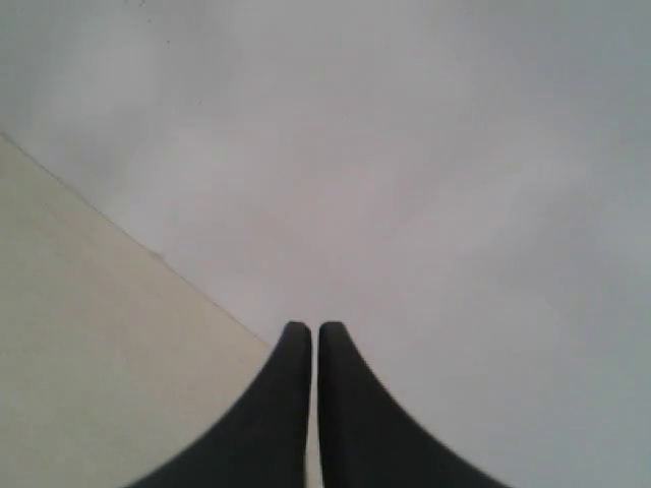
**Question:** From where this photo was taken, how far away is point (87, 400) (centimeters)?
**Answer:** 50.7 cm

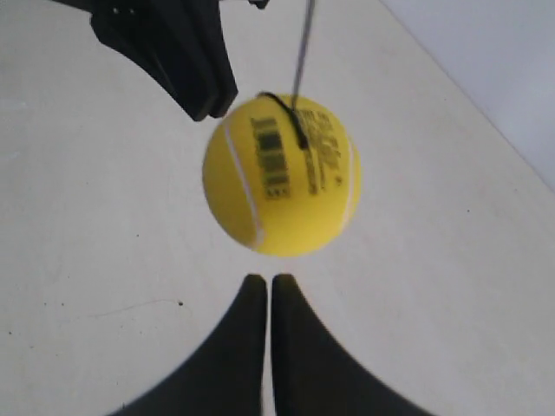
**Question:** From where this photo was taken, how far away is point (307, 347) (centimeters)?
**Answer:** 8.0 cm

